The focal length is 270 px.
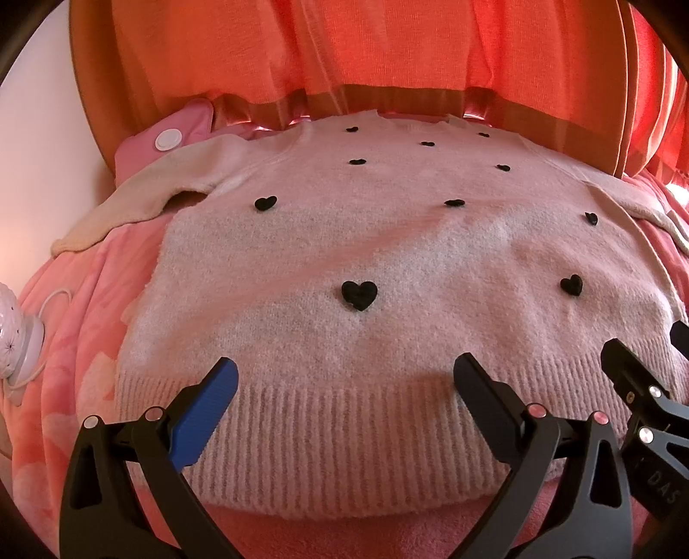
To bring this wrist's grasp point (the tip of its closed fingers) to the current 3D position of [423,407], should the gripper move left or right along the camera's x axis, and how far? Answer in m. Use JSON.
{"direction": "right", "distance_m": 0.034}

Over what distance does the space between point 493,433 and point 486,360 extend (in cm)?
4.7

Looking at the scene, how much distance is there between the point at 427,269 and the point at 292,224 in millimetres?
107

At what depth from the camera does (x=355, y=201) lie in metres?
0.213

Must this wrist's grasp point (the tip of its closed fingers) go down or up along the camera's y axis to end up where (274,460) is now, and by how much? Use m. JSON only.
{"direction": "down", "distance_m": 0.039}

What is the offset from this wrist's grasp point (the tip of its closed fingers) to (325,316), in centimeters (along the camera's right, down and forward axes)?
(-0.8, -1.7, 0.4)

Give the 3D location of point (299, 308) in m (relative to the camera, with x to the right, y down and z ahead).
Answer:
(-0.023, 0.015, 0.139)

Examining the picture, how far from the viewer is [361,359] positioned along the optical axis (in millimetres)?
117

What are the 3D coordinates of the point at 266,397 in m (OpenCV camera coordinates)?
(-0.034, 0.052, 0.107)

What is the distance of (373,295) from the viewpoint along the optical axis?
5.45 inches

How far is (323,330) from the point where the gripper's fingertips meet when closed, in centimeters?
1.4

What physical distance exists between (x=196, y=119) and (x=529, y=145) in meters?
0.600

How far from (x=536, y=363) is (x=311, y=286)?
0.130m

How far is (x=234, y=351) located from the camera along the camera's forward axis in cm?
12.4

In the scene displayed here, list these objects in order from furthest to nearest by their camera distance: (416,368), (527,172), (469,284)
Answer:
(527,172)
(469,284)
(416,368)

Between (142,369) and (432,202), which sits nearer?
(142,369)

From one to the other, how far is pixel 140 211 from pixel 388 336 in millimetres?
348

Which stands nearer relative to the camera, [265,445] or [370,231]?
[265,445]

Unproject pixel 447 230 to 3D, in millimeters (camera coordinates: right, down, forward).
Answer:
(74, -36, 175)

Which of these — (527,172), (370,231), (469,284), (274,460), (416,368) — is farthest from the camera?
(527,172)

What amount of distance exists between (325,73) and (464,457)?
553 millimetres

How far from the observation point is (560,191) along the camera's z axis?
0.217m

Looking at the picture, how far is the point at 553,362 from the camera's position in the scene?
9.8cm

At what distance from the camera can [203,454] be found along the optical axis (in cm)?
8.8

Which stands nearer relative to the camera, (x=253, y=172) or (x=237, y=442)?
(x=237, y=442)

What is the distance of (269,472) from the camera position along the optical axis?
3.28 inches

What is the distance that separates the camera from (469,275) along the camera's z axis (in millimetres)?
144
